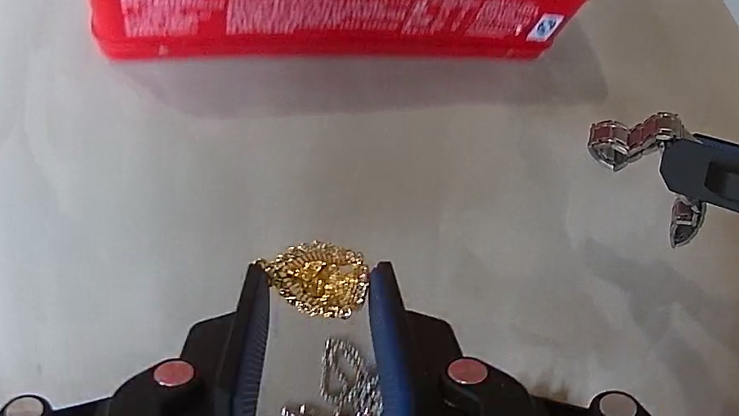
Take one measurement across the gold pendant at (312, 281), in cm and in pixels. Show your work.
Actual span ≈ 1.9 cm
Edges: (308, 314), (317, 241)
Span in the image = √((317 − 308)² + (314 − 241)²) = 74 px
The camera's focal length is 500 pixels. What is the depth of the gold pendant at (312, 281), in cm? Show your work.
Depth = focal length × actual span / span in the image = 500 × 1.9 / 74 = 12.8 cm
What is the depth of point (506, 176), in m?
0.23
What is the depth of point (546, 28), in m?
0.24
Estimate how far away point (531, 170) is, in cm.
23.6
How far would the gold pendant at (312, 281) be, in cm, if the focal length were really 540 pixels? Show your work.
Depth = focal length × actual span / span in the image = 540 × 1.9 / 74 = 13.9 cm
